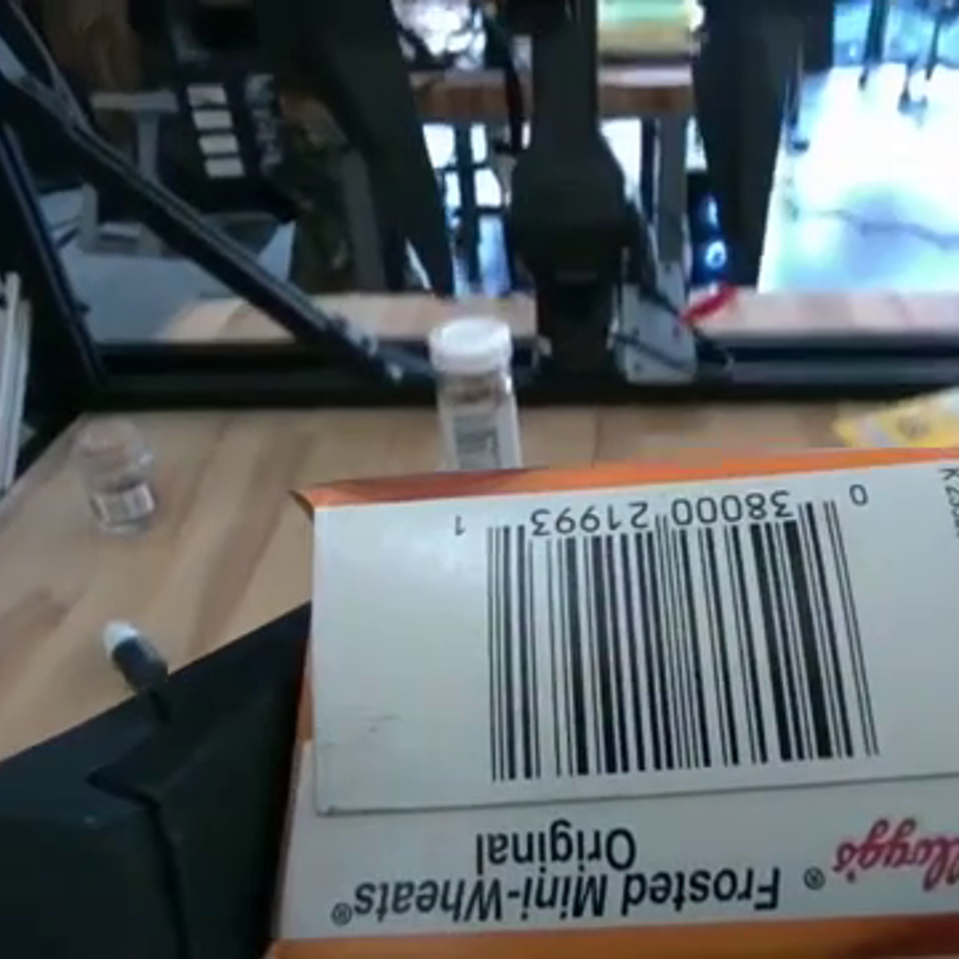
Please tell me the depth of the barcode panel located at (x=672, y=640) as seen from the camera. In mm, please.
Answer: Estimated at 73 millimeters.
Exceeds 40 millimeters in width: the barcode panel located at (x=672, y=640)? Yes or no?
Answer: no
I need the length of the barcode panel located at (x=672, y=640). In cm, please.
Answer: 3.1 centimeters.
